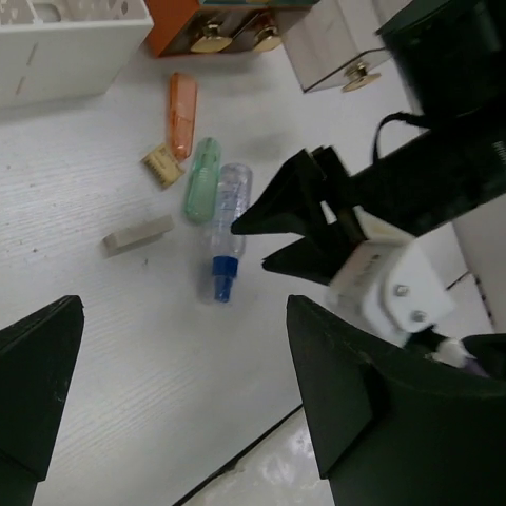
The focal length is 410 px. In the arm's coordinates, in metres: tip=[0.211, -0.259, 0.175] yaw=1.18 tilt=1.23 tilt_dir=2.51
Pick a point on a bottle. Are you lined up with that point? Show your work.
Bottle: pixel (233, 195)
Spot straight below the gripper: (54, 336)
Offset right in the image ≈ 0.141 m
Offset up in the image ≈ 0.130 m
Image right, in the arm's axes = (cos(yaw), sin(yaw)) = (cos(1.18), sin(1.18)) = (0.381, 0.925)
Image up, in the arm's axes = (-sin(yaw), cos(yaw)) = (-0.925, 0.381)
Move = offset right * image right + offset up * image up = 0.141 * (0.381, 0.925) + 0.130 * (-0.925, 0.381) = (-0.067, 0.180) m
Goal = tip + move = (0.211, -0.259) + (-0.067, 0.180) = (0.144, -0.079) m
Length of the move = sqrt((-0.067)^2 + 0.180^2) = 0.192 m
Lined up (within 0.02 m)? 0.192 >= 0.02, so no
